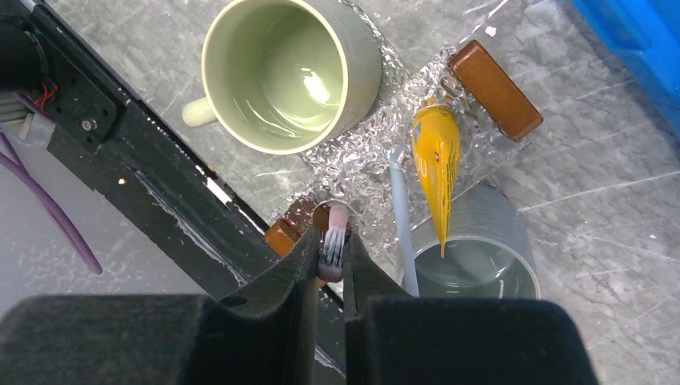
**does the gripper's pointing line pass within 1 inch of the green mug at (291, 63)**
no

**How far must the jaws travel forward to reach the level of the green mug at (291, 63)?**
7.0 inches

